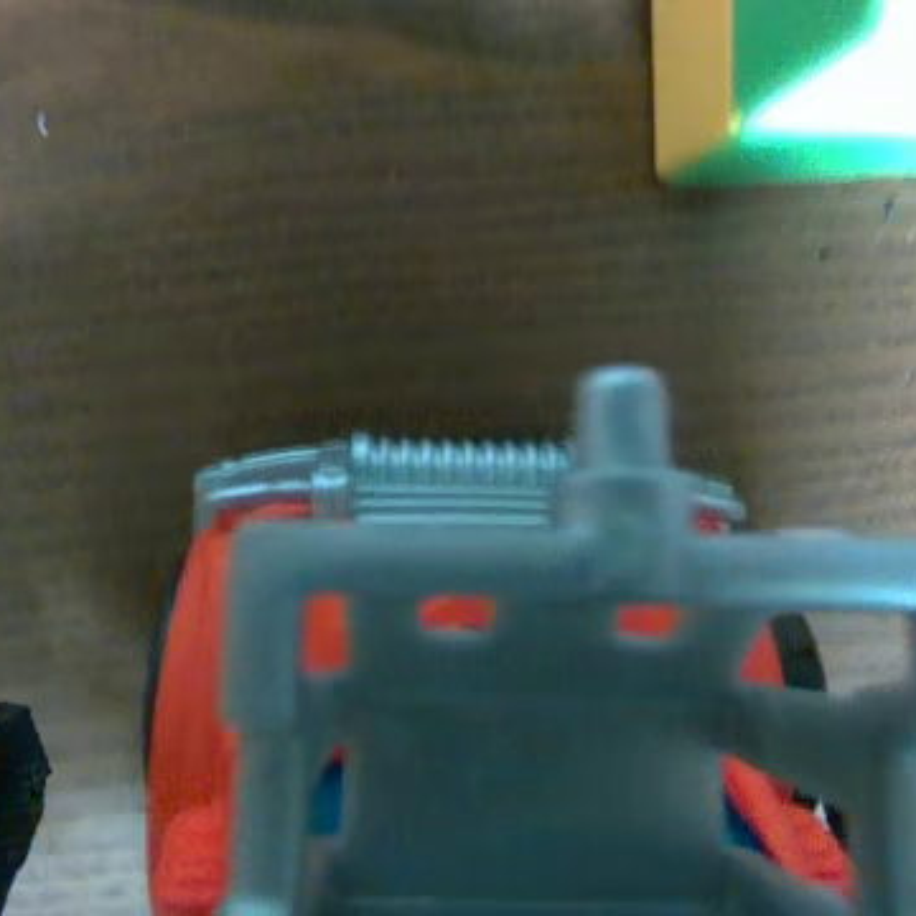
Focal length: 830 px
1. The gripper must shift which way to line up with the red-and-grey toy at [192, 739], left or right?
left
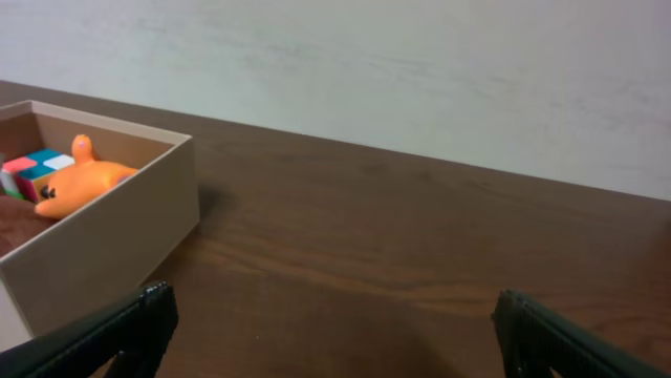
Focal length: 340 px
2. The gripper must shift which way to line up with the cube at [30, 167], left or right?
left
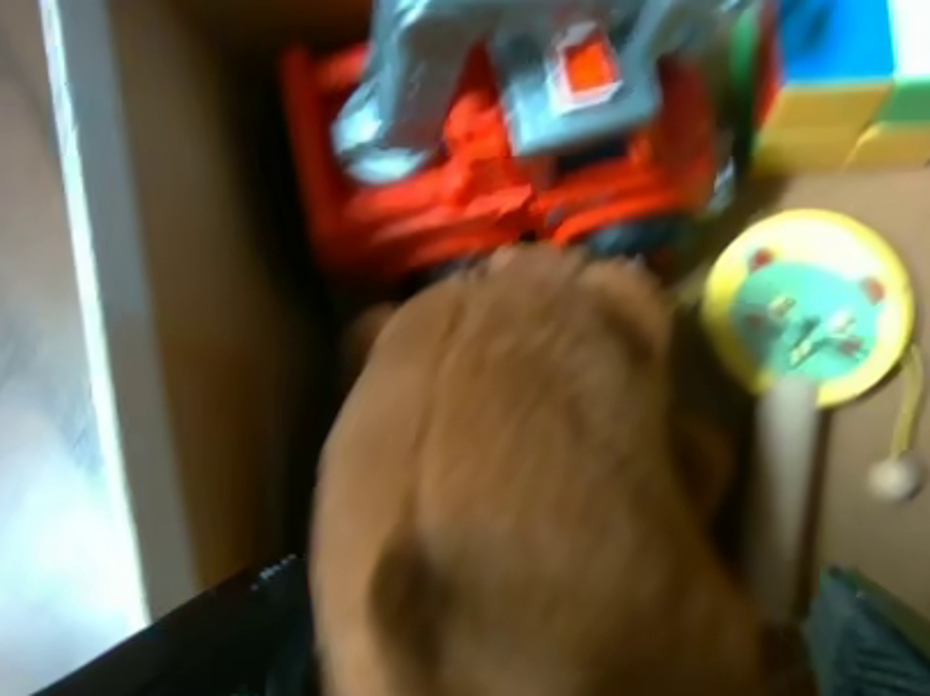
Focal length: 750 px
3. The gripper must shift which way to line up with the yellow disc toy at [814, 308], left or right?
right
